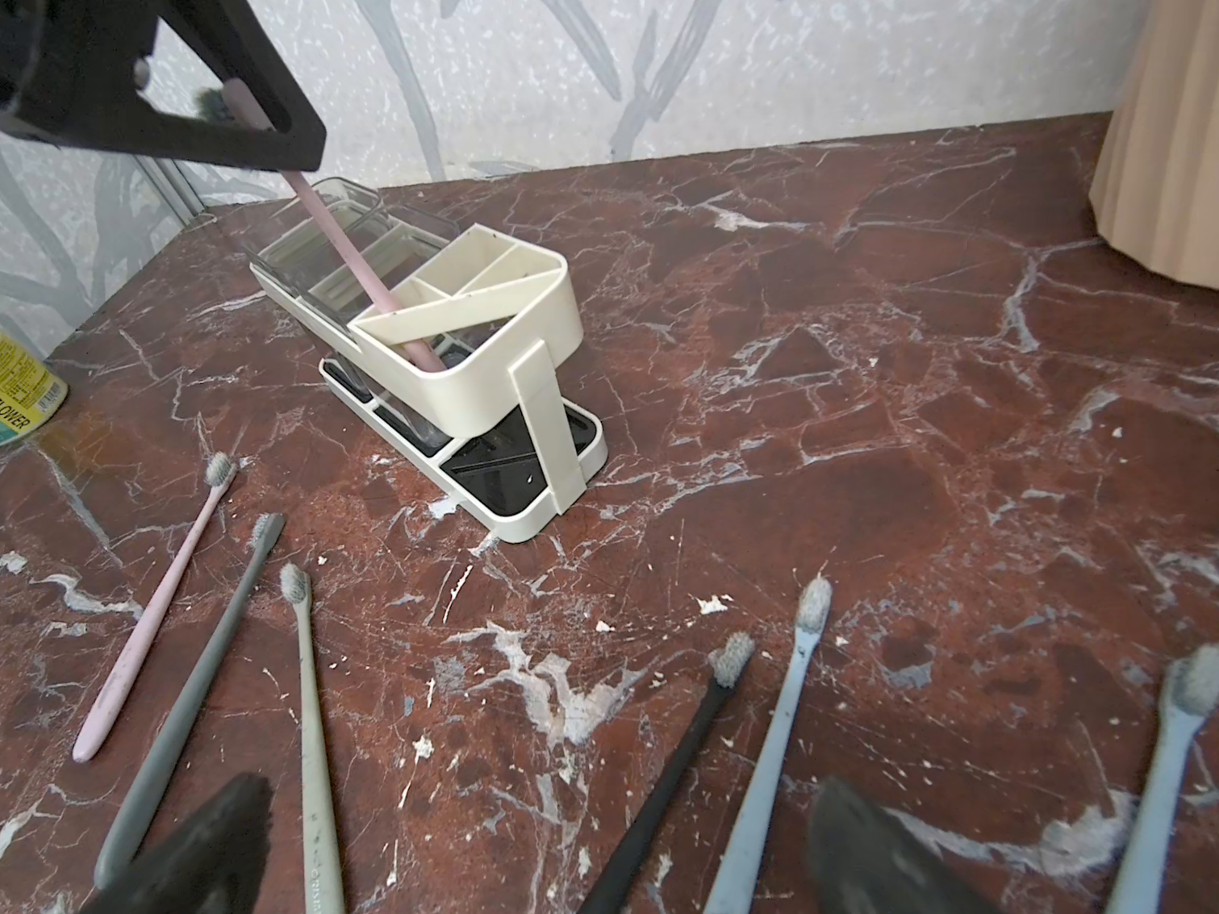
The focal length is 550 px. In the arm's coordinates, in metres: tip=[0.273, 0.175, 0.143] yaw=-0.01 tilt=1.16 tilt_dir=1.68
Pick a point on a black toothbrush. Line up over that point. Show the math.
Black toothbrush: pixel (659, 797)
Spot straight below the gripper: (633, 883)
Offset right in the image ≈ 0.013 m
Offset up in the image ≈ 0.026 m
Image right, in the arm's axes = (cos(yaw), sin(yaw)) = (cos(-0.01), sin(-0.01)) = (1.000, -0.010)
Image up, in the arm's axes = (-sin(yaw), cos(yaw)) = (0.010, 1.000)
Move = offset right · image right + offset up · image up = 0.013 · (1.000, -0.010) + 0.026 · (0.010, 1.000) = (0.013, 0.026) m
Target = tip + move = (0.273, 0.175) + (0.013, 0.026) = (0.286, 0.201) m
Length of the move = √(0.013² + 0.026²) = 0.029 m
Lined up before moving (within 0.02 m)? 0.029 ≥ 0.02, so no
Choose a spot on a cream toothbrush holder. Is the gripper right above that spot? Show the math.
Cream toothbrush holder: pixel (532, 335)
Spot straight below the gripper: (633, 883)
Offset right in the image ≈ -0.011 m
Offset up in the image ≈ 0.167 m
Image right, in the arm's axes = (cos(yaw), sin(yaw)) = (cos(-0.01), sin(-0.01)) = (1.000, -0.010)
Image up, in the arm's axes = (-sin(yaw), cos(yaw)) = (0.010, 1.000)
Move = offset right · image right + offset up · image up = -0.011 · (1.000, -0.010) + 0.167 · (0.010, 1.000) = (-0.009, 0.167) m
Target = tip + move = (0.273, 0.175) + (-0.009, 0.167) = (0.264, 0.342) m
Length of the move = √((-0.009)² + 0.167²) = 0.167 m
Lined up (within 0.02 m)? 0.167 ≥ 0.02, so no
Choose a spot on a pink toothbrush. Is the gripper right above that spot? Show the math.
Pink toothbrush: pixel (369, 280)
Spot straight below the gripper: (633, 883)
Offset right in the image ≈ -0.077 m
Offset up in the image ≈ 0.193 m
Image right, in the arm's axes = (cos(yaw), sin(yaw)) = (cos(-0.01), sin(-0.01)) = (1.000, -0.010)
Image up, in the arm's axes = (-sin(yaw), cos(yaw)) = (0.010, 1.000)
Move = offset right · image right + offset up · image up = -0.077 · (1.000, -0.010) + 0.193 · (0.010, 1.000) = (-0.075, 0.194) m
Target = tip + move = (0.273, 0.175) + (-0.075, 0.194) = (0.198, 0.369) m
Length of the move = √((-0.075)² + 0.194²) = 0.208 m
Lined up (within 0.02 m)? 0.208 ≥ 0.02, so no
